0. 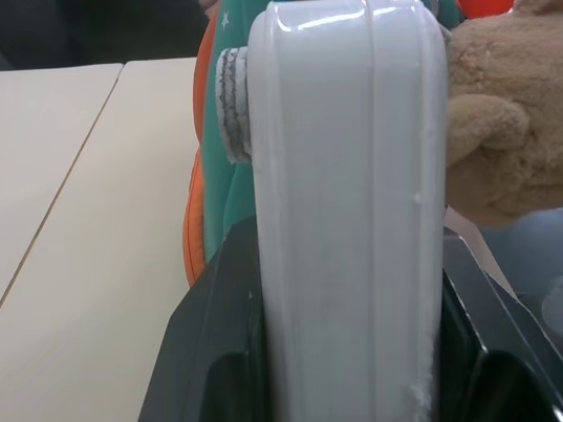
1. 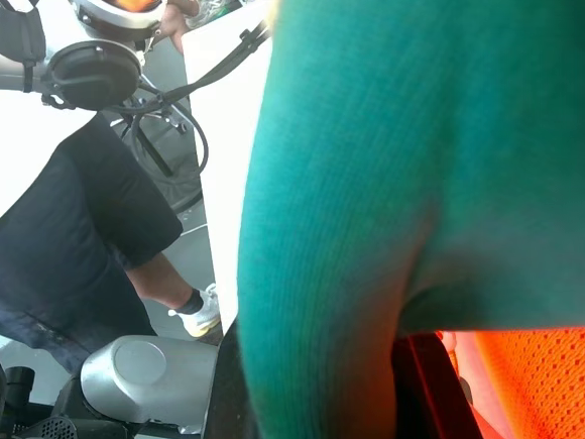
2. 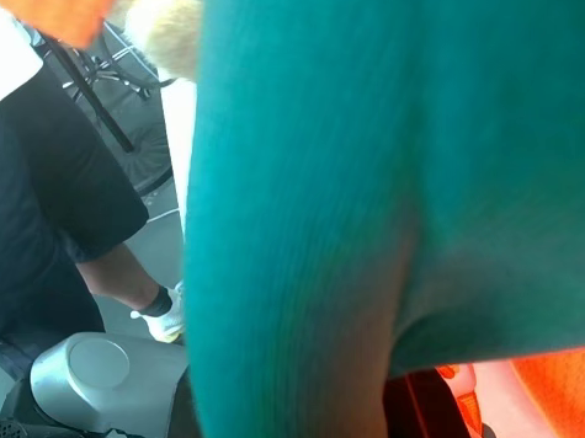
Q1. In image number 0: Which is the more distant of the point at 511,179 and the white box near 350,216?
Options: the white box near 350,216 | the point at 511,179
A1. the point at 511,179

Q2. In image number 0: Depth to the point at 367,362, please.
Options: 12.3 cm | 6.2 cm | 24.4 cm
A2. 6.2 cm

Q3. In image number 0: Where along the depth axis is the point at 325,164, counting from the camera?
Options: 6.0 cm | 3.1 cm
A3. 6.0 cm

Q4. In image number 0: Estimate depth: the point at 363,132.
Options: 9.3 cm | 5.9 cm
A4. 5.9 cm

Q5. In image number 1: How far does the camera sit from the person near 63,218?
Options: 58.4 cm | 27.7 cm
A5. 58.4 cm

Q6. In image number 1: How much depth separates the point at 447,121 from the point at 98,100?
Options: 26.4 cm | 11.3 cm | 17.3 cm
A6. 26.4 cm

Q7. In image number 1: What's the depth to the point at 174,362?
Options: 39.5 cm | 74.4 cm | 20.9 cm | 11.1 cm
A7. 39.5 cm

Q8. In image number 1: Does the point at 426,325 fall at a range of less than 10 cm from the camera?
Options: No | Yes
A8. Yes

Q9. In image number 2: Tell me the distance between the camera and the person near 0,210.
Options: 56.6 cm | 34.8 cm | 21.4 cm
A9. 56.6 cm

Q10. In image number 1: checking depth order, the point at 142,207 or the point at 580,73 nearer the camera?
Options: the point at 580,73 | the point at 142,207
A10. the point at 580,73

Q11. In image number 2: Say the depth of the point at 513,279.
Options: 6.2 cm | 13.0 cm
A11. 6.2 cm

